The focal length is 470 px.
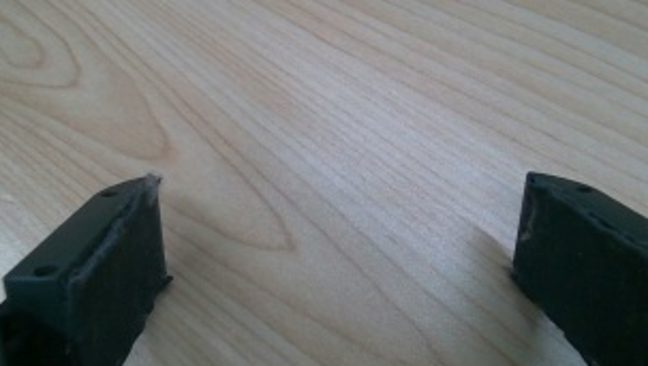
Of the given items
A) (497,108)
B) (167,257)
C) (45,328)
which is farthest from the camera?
(497,108)

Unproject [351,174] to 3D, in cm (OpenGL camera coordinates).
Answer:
(0.7, 0.2, -11.6)

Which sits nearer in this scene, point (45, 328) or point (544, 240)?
point (45, 328)

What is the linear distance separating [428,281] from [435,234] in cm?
1.1

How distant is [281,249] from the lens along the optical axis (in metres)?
0.11

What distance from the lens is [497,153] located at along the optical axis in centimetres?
12.1

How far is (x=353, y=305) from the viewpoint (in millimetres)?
101

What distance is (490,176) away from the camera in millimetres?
117

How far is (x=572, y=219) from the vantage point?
75 millimetres

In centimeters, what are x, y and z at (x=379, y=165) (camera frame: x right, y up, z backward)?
(1.4, 0.4, -11.7)

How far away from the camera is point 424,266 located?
4.16 inches

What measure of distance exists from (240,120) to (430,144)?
50mm

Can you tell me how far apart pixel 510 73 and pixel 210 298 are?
0.330ft

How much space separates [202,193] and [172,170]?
1.0 centimetres

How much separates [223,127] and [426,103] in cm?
5.5

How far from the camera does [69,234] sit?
0.07 meters

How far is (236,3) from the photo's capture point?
5.58 inches

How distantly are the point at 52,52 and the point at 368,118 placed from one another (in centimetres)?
9.3

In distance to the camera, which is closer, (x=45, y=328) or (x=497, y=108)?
(x=45, y=328)

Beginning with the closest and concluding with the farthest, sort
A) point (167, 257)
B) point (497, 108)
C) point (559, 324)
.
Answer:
point (559, 324)
point (167, 257)
point (497, 108)

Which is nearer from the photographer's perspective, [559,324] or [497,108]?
[559,324]

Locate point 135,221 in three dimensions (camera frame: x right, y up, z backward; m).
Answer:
(-0.031, -0.006, -0.075)

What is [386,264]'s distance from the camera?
0.346 feet
